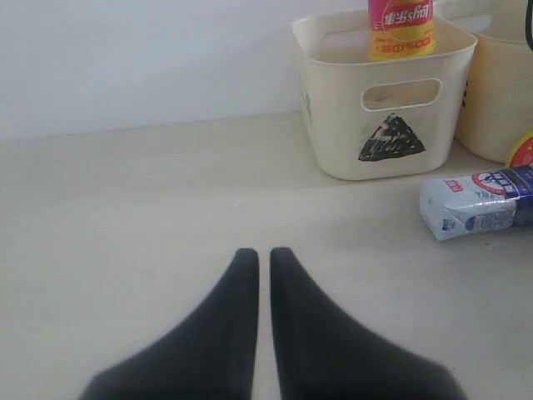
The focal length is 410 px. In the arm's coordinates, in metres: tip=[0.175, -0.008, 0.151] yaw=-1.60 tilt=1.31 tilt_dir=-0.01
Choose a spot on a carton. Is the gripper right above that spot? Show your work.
Carton: at (478, 200)
Spot straight below the gripper: below the image
Offset right in the image ≈ 0.171 m
Offset up in the image ≈ 0.198 m
Image right, in the arm's axes = (cos(yaw), sin(yaw)) = (cos(-1.60), sin(-1.60)) = (-0.029, -1.000)
Image up, in the arm's axes = (-sin(yaw), cos(yaw)) = (1.000, -0.029)
Move = offset right × image right + offset up × image up = 0.171 × (-0.029, -1.000) + 0.198 × (1.000, -0.029) = (0.193, -0.177) m
New position = tip + move = (0.175, -0.008) + (0.193, -0.177) = (0.368, -0.185) m
Distance to move = √(0.193² + (-0.177)²) = 0.262 m
Lined up (within 0.02 m)? 0.262 ≥ 0.02, so no
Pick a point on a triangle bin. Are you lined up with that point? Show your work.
Triangle bin: at (391, 109)
Spot straight below the gripper: below the image
Offset right in the image ≈ 0.121 m
Offset up in the image ≈ 0.306 m
Image right, in the arm's axes = (cos(yaw), sin(yaw)) = (cos(-1.60), sin(-1.60)) = (-0.029, -1.000)
Image up, in the arm's axes = (-sin(yaw), cos(yaw)) = (1.000, -0.029)
Move = offset right × image right + offset up × image up = 0.121 × (-0.029, -1.000) + 0.306 × (1.000, -0.029) = (0.302, -0.130) m
New position = tip + move = (0.175, -0.008) + (0.302, -0.130) = (0.477, -0.138) m
Distance to move = √(0.302² + (-0.130)²) = 0.329 m
Lined up (within 0.02 m)? 0.329 ≥ 0.02, so no
